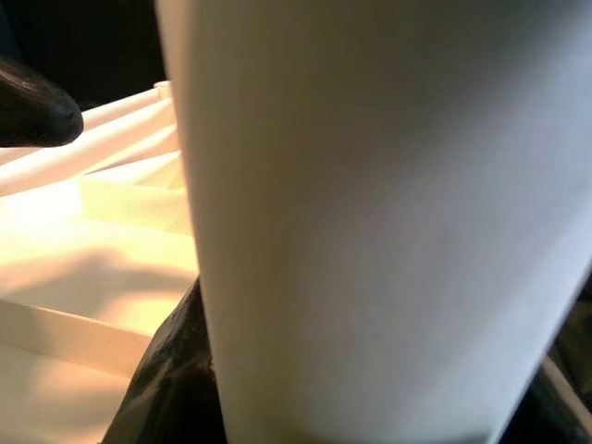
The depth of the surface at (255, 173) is 47 millimeters.
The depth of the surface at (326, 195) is 46 millimeters.
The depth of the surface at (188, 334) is 62 millimeters.
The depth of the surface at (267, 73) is 42 millimeters.
